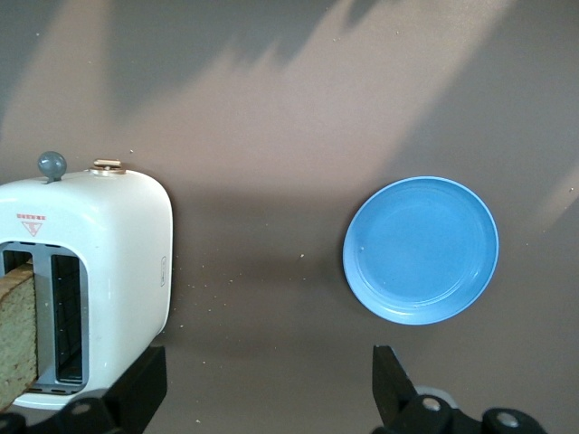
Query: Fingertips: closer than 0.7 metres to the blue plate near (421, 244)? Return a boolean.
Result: true
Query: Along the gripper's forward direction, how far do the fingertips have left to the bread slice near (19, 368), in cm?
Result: 13.5 centimetres
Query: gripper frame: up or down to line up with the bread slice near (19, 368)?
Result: down
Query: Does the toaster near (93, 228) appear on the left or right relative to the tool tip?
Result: left
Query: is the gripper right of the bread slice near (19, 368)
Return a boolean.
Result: true
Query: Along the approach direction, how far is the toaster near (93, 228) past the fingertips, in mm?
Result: 140 millimetres
